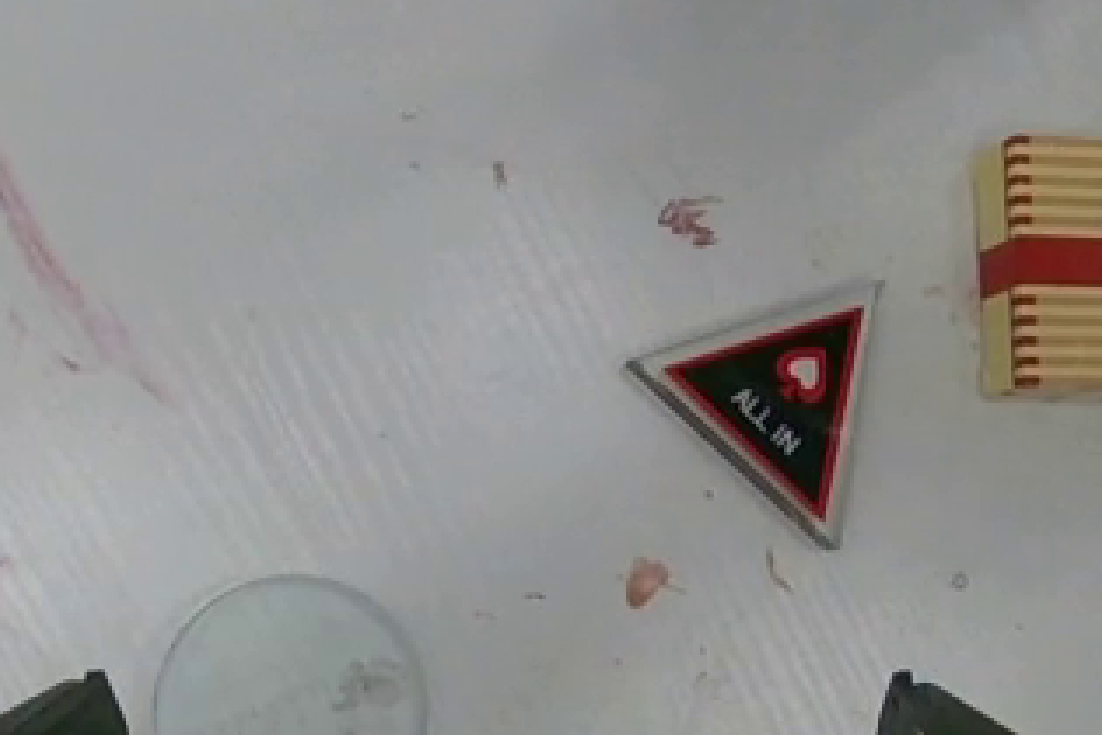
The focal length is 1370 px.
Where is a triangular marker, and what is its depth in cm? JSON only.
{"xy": [760, 386], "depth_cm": 34.3}
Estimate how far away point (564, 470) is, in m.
0.337
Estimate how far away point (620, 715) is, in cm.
33.8
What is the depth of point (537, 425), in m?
0.336
